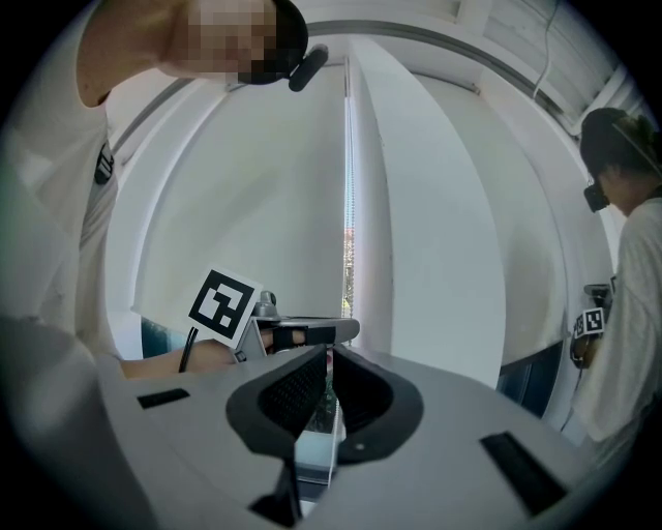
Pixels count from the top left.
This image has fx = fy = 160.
Need depth of the spot at pixel (244, 254) from the camera. [cm] Digits only.
33.2
What distance separates the spot at pixel (344, 202) from the camera? [cm] Digits only.
34.5
How much deeper does the spot at pixel (235, 169) sit in the image than the spot at pixel (311, 262)? [cm] Digits only.
8.0
does the spot at pixel (289, 224) sit further than 25 centimetres away from the lens
yes
How far off is the spot at pixel (290, 233) from whoever took this picture? [cm] Digits only.
33.5
Determine the distance from the spot at pixel (286, 361) to the spot at pixel (235, 169). [cm] Digits only.
55.1
What's the distance to the spot at pixel (286, 361) from the camera position? [cm] Digits only.
8.0
